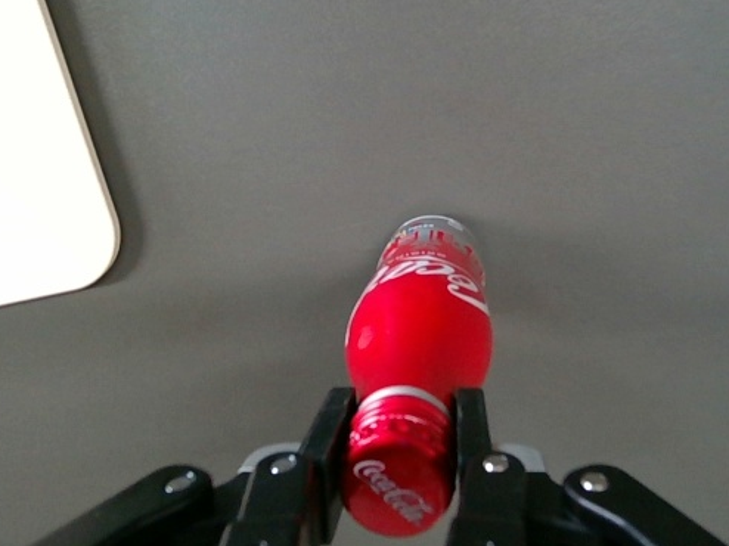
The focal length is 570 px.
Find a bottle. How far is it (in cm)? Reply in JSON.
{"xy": [418, 341], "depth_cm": 16.1}
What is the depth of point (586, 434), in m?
0.330
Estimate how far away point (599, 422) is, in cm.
32.8
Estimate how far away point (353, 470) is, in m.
0.124
